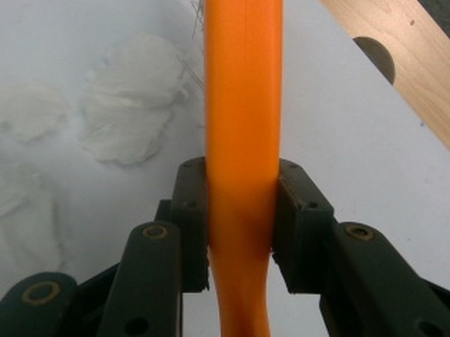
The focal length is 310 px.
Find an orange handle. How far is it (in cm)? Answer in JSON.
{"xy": [242, 17], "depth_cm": 8.1}
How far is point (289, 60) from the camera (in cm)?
19.6
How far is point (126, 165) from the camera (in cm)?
16.4
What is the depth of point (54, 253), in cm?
15.0
